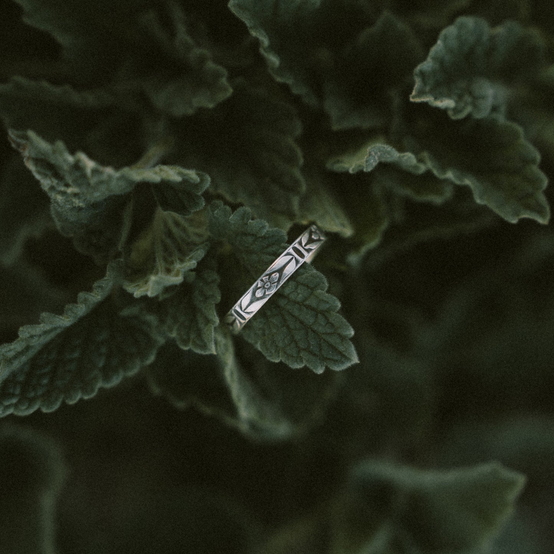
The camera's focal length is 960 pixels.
**How much further from the lens than the point at (397, 37) is the point at (200, 428)? Use m. Number only.**
0.052

**Give me the difference in range between the point at (12, 426) and the silver ring seen at (275, 277), the first being farther. Use m. Number only.**
0.050

**Please tell me the depth of the point at (292, 456) as seen from the camera. Use m. Number only.**
0.224

**Determine the distance from the silver ring seen at (275, 277) to the point at (292, 456). Use m. Number only.**
0.080

**Give the 3D distance separating the point at (12, 426) and the point at (200, 428). Use m. Number only.**
0.043

